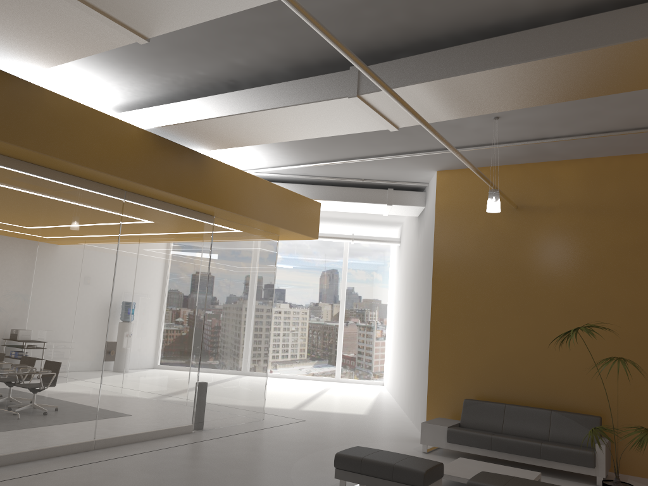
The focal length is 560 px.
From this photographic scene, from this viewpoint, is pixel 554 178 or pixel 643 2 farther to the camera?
pixel 554 178

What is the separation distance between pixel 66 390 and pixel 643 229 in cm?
795

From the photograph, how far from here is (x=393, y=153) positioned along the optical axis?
8.96 metres

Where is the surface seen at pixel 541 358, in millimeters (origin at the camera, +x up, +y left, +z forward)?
(-1730, -3256, 8407)

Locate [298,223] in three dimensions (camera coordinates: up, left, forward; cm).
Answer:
(35, 45, 994)

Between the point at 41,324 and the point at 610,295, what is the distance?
752 cm

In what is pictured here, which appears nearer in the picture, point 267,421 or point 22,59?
point 22,59

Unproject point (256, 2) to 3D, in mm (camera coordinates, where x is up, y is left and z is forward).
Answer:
(1822, 511, 4258)

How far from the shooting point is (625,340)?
7877 mm

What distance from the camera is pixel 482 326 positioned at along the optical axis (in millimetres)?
8930

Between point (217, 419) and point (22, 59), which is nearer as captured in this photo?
point (22, 59)

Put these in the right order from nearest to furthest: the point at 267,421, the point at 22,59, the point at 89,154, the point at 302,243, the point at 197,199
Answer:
the point at 22,59, the point at 89,154, the point at 197,199, the point at 267,421, the point at 302,243

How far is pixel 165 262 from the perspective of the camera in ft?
26.1

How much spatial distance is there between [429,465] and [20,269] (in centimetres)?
483

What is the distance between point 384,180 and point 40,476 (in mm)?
7275

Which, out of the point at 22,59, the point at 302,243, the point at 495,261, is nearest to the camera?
the point at 22,59

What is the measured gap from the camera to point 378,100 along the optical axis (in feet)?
18.7

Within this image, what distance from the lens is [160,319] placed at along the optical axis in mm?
7868

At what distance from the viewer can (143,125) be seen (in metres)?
7.25

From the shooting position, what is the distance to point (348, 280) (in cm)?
1760

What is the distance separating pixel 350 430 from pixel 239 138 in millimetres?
5214

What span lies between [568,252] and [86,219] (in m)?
6.79

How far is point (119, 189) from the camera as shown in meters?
7.31
